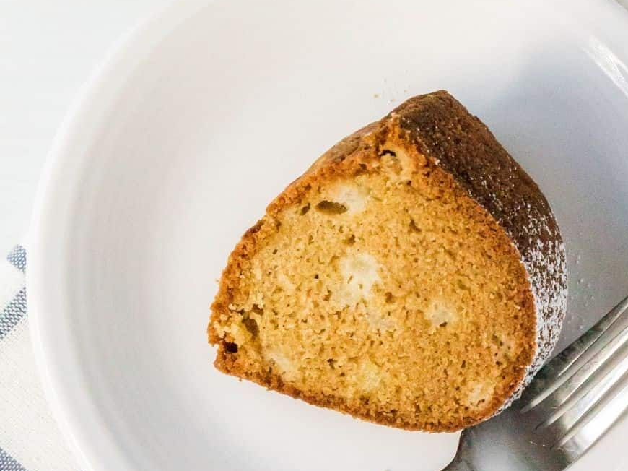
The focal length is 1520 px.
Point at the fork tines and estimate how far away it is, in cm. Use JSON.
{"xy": [598, 378], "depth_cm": 39.4}
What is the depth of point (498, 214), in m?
0.372
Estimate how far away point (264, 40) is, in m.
0.412
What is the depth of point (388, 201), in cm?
38.3
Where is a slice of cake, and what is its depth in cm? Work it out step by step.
Location: (399, 277)
Edge pixels: (218, 361), (548, 208)
Size in the image = sqrt((548 - 218)^2 + (361 - 208)^2) = 364 px
Real size: about 9.3 cm
Distance from the camera = focal length * real size / size in the image = 1520 * 9.3 / 364 = 38.8 cm
